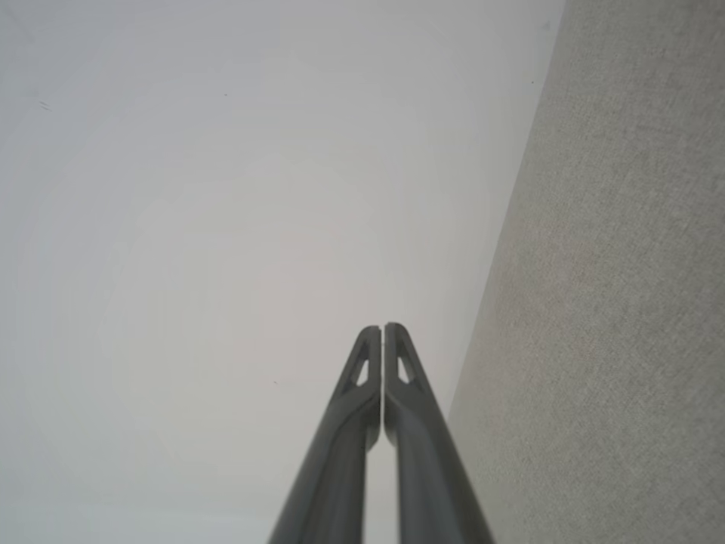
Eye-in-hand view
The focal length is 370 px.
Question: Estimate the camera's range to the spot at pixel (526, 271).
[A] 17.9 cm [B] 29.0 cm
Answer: [B] 29.0 cm

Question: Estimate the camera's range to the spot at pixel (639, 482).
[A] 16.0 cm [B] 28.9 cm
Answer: [A] 16.0 cm

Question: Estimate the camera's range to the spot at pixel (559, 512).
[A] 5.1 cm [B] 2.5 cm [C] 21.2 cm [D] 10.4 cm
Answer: [C] 21.2 cm

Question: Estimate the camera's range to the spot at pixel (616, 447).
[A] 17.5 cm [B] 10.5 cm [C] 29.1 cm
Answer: [A] 17.5 cm

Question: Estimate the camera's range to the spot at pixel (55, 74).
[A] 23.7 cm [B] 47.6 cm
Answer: [B] 47.6 cm

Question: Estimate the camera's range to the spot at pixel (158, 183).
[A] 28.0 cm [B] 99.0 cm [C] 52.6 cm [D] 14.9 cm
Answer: [C] 52.6 cm

